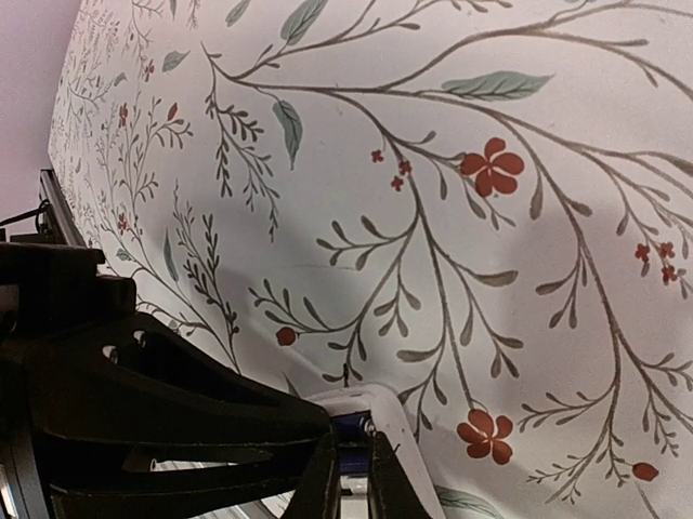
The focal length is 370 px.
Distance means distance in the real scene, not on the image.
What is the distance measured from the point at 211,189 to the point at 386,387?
0.357 feet

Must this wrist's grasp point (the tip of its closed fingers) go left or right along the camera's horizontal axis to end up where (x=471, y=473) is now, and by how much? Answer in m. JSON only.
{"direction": "right", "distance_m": 0.036}

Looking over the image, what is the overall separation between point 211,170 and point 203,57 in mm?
60

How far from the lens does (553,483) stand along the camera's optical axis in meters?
0.080

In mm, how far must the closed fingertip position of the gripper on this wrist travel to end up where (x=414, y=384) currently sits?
26

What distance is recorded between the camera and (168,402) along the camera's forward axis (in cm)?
7.4

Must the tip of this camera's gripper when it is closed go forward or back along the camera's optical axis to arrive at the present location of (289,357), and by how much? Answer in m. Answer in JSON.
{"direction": "forward", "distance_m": 0.040}

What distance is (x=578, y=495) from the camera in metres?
0.075

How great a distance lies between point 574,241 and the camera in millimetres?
76

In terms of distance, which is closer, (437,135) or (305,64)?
(437,135)

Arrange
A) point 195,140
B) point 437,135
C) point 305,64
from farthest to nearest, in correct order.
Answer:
point 195,140, point 305,64, point 437,135

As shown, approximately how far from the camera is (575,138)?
0.073 metres

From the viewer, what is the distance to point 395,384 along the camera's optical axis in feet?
0.354

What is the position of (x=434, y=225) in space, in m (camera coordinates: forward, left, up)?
(0.097, -0.023, 0.008)

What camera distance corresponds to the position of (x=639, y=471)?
0.215ft

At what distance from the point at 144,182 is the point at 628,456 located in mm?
252

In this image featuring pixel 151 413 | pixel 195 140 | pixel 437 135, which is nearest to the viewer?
pixel 151 413

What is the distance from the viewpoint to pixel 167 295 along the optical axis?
0.613ft

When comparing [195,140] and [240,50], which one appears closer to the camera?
[240,50]

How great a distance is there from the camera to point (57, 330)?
0.090m

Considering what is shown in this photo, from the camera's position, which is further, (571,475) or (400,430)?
(400,430)

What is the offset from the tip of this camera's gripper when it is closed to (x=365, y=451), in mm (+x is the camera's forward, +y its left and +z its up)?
(1, -3, -2)

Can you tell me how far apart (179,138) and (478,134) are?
0.147m

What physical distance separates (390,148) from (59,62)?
23.60 inches

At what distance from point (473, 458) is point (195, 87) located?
192 millimetres

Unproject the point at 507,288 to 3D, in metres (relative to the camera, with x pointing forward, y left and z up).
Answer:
(0.087, -0.040, -0.008)

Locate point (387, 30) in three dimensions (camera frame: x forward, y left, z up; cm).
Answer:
(9.8, -1.2, 6.9)
